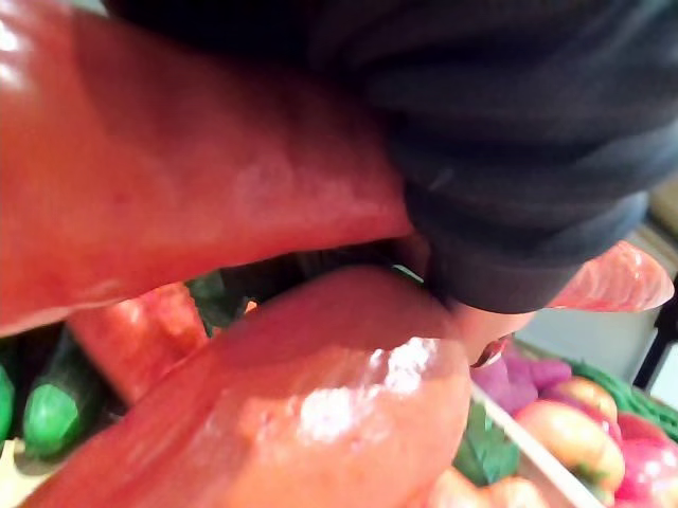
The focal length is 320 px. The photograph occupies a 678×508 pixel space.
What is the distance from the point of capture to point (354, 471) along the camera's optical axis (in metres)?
0.071

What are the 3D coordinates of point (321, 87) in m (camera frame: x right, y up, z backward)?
(-0.006, 0.042, -0.076)

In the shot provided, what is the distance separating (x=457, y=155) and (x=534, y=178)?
0.015m

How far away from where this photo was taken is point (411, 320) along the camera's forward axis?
0.280 ft

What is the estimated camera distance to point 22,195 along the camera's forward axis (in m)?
0.059

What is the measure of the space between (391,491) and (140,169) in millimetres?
92

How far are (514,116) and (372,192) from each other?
0.032 meters

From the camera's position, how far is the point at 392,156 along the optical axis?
0.246ft

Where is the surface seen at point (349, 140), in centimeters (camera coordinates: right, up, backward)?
(0.0, 2.9, -7.3)

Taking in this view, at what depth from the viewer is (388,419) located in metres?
0.075

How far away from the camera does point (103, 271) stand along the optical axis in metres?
0.065

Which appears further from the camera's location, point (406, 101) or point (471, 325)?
point (471, 325)

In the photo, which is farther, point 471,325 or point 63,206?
point 471,325

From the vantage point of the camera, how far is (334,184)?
0.072m

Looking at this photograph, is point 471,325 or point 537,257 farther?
point 471,325

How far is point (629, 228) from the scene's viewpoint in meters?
0.074

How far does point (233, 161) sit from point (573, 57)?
69 mm

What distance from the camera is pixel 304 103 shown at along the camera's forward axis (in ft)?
0.243

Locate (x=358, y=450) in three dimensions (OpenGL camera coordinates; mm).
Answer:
(3, -41, -71)

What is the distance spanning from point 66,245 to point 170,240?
1.8cm

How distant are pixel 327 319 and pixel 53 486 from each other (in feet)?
0.229
